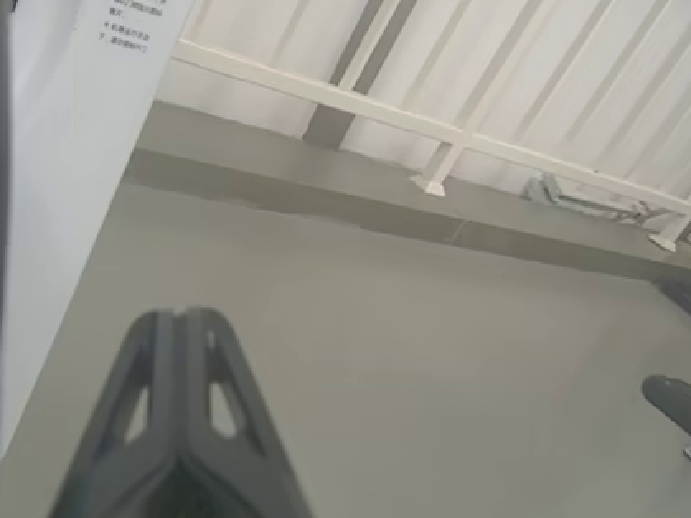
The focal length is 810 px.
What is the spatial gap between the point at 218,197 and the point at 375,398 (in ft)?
1.526

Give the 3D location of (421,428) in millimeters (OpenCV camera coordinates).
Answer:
(88, 210, 1080)

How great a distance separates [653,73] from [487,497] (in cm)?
126.3

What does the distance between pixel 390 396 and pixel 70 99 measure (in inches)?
30.99

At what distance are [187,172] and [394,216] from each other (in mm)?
434

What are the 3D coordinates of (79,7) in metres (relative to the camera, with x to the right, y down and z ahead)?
(-0.123, -0.117, 0.361)

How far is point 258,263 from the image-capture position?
1.231 metres

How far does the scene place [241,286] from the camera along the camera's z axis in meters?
1.143

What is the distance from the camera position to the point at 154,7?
37.5 cm

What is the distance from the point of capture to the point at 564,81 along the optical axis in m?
1.811

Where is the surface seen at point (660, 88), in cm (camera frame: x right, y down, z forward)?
(70.4, -39.3, 198.4)

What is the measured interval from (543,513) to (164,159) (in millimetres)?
741

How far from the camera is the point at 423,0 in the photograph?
1.508 metres

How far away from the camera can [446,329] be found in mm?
1355

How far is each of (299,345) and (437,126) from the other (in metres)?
0.743

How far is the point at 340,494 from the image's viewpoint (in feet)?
2.934

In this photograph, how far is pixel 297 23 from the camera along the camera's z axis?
142.0cm

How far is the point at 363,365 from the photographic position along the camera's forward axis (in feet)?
3.729
